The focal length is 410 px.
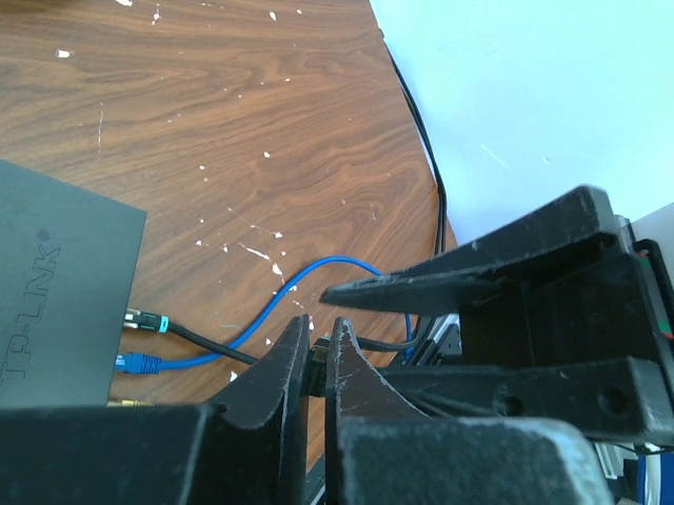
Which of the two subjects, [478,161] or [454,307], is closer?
[454,307]

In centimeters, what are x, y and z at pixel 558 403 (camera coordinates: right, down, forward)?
(6.8, 4.7, 12.9)

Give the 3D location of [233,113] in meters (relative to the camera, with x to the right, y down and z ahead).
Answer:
(-0.106, -0.137, 0.391)

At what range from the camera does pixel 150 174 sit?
315 mm

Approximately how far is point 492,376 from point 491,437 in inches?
4.96

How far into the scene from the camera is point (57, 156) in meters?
0.267

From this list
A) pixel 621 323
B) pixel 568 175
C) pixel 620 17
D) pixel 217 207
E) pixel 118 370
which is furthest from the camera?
pixel 568 175

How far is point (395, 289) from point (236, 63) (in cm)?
33.4

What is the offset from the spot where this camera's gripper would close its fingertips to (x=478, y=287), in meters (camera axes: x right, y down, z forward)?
(0.065, -0.011, 0.025)

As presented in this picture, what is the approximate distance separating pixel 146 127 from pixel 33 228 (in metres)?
0.127

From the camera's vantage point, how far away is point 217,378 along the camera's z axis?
32.7 centimetres

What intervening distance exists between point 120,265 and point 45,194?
0.058m

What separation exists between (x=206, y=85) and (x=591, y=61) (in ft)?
1.811

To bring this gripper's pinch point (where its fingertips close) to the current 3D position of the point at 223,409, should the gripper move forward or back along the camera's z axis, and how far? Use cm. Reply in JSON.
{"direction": "back", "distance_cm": 8.0}

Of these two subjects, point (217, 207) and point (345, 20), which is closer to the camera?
point (217, 207)

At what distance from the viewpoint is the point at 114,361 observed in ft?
0.816

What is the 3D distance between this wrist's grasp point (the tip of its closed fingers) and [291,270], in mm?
267

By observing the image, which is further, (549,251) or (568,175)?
(568,175)

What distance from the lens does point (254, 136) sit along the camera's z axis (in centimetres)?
40.7

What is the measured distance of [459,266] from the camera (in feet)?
0.550

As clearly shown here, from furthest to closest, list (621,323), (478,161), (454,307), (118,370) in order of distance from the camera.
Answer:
(478,161) > (118,370) > (454,307) > (621,323)

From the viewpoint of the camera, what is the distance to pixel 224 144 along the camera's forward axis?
1.233 ft

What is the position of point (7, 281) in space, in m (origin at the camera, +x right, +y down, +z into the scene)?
(-0.179, 0.014, 0.216)

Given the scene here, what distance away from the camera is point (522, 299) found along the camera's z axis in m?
0.173

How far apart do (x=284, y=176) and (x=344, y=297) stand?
27.1cm

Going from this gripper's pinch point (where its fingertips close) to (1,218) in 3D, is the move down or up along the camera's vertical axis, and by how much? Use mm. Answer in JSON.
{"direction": "up", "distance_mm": 45}

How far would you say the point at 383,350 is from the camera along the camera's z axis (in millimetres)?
498
